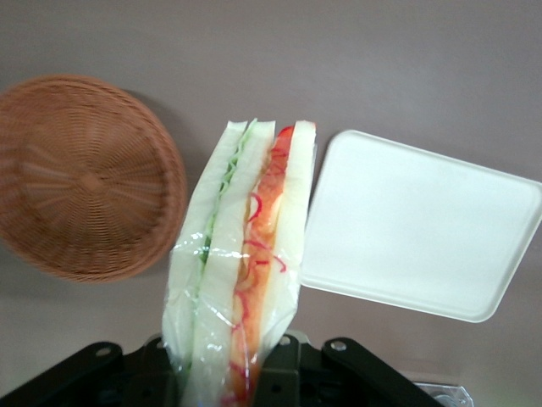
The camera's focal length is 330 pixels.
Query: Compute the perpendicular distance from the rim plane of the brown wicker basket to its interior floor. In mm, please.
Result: 43
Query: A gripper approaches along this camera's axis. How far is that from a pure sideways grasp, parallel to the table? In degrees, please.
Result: 75
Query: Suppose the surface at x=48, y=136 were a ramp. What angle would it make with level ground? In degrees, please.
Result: 3
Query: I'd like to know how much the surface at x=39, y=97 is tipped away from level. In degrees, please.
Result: 60
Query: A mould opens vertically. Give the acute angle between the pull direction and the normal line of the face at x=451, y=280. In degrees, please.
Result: 0
